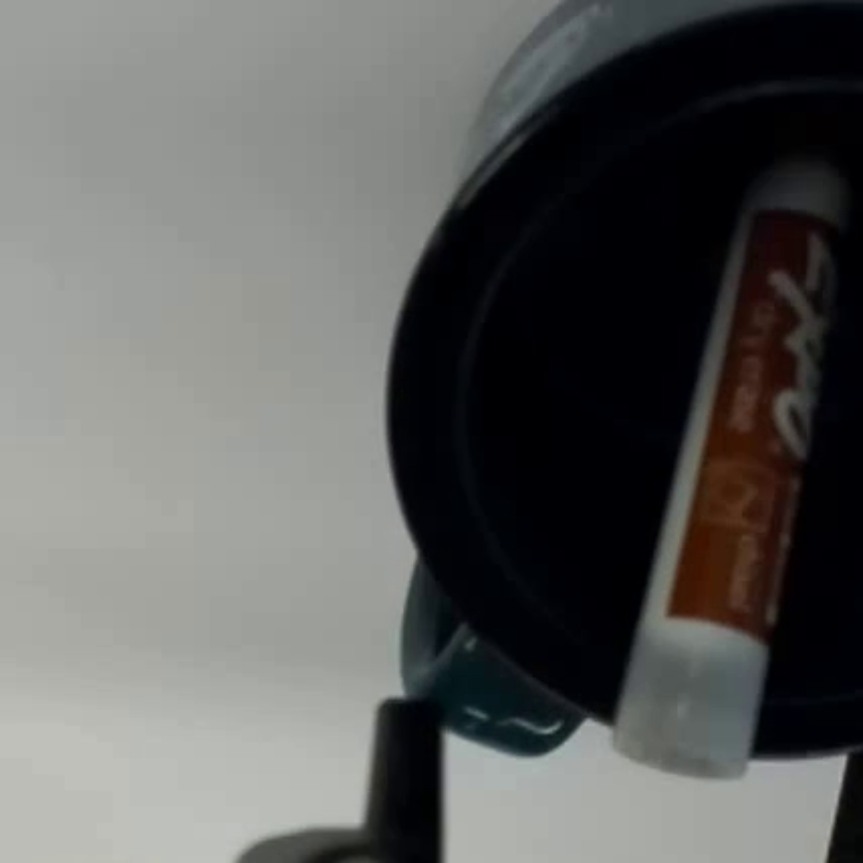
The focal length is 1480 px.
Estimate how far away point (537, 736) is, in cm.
23.3
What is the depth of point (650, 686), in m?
0.20
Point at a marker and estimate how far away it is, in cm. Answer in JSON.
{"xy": [684, 700], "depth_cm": 19.5}
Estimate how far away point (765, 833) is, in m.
0.34
